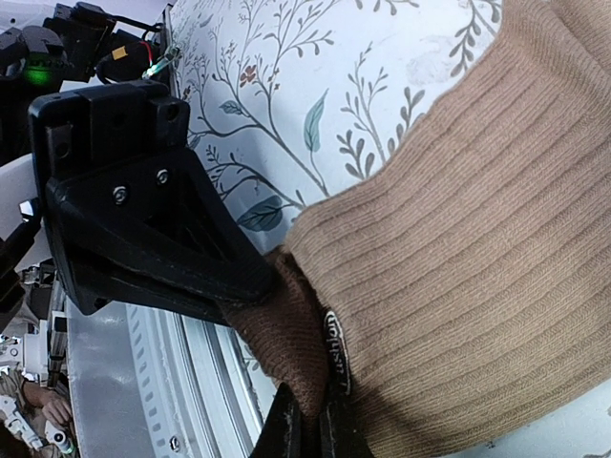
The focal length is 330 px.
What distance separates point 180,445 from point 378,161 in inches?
6.95

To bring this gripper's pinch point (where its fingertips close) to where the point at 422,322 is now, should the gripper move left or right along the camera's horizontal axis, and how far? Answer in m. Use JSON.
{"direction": "right", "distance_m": 0.032}

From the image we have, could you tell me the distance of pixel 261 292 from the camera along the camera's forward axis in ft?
0.33

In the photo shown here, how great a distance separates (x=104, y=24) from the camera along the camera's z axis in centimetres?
25.1

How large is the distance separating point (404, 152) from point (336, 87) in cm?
4.5

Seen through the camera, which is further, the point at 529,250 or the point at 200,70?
the point at 200,70

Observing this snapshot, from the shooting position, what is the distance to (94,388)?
0.976 ft

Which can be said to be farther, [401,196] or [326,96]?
[326,96]

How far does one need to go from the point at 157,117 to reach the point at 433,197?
4.28 inches

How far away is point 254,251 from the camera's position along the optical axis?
0.11 m

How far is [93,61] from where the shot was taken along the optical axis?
0.27 metres

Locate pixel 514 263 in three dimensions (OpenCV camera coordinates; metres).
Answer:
(0.054, 0.010, 0.073)

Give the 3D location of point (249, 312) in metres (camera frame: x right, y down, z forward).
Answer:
(-0.018, 0.027, 0.100)

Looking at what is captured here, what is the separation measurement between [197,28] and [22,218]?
26.9 centimetres

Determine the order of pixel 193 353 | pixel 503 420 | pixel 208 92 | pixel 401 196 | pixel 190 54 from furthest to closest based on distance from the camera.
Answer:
pixel 190 54 > pixel 208 92 > pixel 193 353 > pixel 401 196 > pixel 503 420

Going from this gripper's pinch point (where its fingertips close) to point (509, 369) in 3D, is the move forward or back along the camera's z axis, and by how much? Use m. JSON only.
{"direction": "back", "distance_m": 0.026}

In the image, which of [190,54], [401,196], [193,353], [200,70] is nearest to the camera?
[401,196]

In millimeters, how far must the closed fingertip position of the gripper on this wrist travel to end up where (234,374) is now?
54

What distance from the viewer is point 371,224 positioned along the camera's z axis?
10.5 cm

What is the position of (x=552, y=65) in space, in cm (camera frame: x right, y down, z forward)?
(7.3, -4.8, 7.0)

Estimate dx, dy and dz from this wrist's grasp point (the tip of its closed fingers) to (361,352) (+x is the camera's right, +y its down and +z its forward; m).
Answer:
(0.015, -0.013, 0.002)

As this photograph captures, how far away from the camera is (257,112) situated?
0.16 meters

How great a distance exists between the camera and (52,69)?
151 mm

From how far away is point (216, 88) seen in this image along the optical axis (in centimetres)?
20.1

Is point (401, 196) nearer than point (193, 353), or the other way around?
point (401, 196)

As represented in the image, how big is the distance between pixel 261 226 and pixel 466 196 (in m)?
0.09

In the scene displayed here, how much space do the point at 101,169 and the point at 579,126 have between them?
0.510 feet
